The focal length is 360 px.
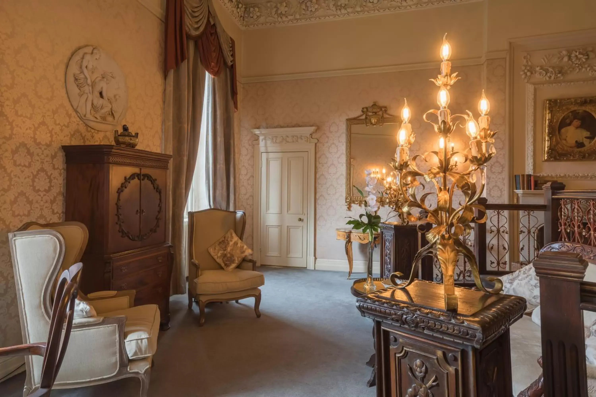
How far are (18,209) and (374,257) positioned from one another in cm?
505

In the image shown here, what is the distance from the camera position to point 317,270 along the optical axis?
248 inches

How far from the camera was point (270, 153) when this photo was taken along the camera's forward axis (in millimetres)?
6625

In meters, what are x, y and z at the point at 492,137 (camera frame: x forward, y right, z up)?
(1.01, 0.55, 0.17)

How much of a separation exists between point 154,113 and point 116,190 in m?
1.58

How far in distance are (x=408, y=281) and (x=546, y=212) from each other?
3450 mm

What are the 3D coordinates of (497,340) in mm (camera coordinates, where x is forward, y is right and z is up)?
(924, 516, -366)

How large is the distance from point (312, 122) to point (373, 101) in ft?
3.73

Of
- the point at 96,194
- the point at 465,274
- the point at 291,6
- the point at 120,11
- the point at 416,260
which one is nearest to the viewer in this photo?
the point at 416,260

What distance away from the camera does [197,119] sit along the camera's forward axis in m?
4.86

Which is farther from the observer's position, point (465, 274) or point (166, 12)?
point (465, 274)

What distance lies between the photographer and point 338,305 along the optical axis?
4.31 m

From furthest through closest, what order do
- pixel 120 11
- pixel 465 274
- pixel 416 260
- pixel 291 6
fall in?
pixel 291 6
pixel 465 274
pixel 120 11
pixel 416 260

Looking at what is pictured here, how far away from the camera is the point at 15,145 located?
8.91 feet

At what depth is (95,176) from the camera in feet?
9.78

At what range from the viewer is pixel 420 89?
19.7 ft

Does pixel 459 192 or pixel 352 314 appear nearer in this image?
pixel 352 314

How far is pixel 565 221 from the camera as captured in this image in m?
3.46

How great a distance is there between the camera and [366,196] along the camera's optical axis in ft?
20.1

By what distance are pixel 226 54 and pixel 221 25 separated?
47 cm

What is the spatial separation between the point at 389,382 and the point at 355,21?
6.49 m

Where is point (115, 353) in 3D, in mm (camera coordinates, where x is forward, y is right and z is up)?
(2131, -1085, -925)

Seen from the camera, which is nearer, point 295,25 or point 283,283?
point 283,283
